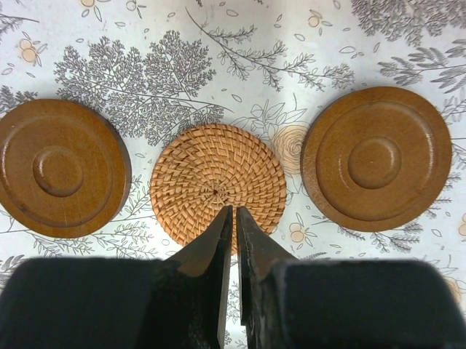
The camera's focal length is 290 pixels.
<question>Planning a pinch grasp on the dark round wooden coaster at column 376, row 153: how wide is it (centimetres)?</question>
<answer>11.0 centimetres</answer>
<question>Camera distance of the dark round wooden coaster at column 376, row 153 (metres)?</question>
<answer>0.213 metres</answer>
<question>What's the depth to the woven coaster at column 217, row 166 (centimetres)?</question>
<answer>22.0 centimetres</answer>
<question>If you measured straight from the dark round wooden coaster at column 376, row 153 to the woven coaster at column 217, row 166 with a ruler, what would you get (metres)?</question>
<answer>0.120 metres</answer>
